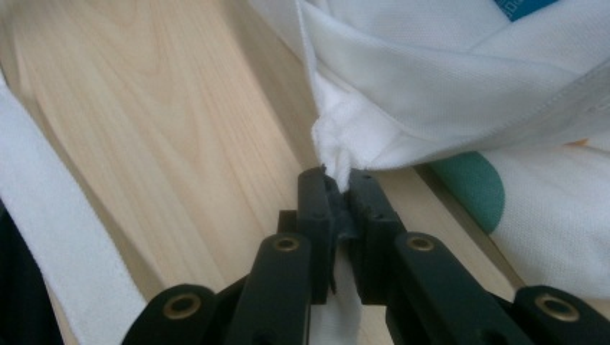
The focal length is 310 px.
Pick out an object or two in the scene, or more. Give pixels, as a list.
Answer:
- white cloth [346,161]

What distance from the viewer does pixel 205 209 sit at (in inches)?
5.00

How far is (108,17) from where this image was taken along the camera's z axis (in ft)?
0.495

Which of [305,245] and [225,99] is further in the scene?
[225,99]

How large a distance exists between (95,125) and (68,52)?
0.042 meters

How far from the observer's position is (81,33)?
14.8 centimetres

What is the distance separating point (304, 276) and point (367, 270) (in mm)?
23

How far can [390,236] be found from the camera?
0.076 m

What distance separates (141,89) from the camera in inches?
5.51

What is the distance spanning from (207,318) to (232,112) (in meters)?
0.101

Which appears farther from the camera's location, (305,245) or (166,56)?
(166,56)

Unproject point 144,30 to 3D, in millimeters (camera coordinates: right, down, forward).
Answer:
(-77, -68, 149)

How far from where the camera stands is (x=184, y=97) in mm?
140

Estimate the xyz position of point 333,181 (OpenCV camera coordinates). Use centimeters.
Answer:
(0.9, 0.3, 10.0)

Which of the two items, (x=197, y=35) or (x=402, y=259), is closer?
(x=402, y=259)

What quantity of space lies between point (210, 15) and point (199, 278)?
0.123 m

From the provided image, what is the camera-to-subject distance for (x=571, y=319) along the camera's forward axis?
52mm

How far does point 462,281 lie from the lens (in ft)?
0.191
